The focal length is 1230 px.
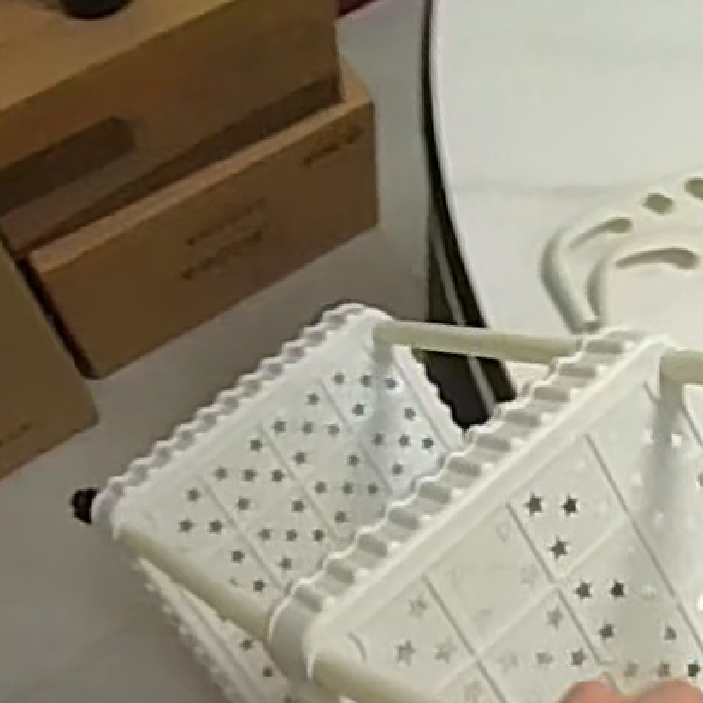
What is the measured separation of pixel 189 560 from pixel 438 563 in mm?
240

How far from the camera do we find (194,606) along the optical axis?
0.636m

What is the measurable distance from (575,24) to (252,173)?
2.238 ft

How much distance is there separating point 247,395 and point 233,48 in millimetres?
762

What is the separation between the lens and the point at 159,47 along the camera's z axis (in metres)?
1.289

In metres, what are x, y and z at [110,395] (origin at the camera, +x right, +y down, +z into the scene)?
(-0.307, 0.058, 1.580)

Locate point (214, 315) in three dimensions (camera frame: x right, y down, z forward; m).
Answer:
(-0.176, -0.045, 1.600)

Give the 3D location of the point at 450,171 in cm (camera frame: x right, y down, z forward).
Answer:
(6.5, -11.7, 81.4)

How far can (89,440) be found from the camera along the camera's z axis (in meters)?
1.585

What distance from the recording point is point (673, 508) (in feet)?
1.553

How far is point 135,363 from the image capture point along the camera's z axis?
5.198ft

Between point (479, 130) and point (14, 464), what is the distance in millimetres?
897

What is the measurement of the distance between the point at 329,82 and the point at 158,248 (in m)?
0.282

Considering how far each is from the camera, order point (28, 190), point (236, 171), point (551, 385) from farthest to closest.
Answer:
point (236, 171)
point (28, 190)
point (551, 385)

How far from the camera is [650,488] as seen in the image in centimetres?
46.9

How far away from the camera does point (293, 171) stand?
152.2 centimetres

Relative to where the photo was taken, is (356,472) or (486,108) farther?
(486,108)

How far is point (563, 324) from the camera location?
2.475 ft

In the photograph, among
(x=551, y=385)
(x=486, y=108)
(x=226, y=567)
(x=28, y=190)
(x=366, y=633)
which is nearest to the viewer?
(x=366, y=633)

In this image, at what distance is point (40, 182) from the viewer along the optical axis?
1.313 meters

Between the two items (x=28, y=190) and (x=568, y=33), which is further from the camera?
(x=28, y=190)

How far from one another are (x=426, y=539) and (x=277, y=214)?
1.155 m

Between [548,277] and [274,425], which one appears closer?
[274,425]
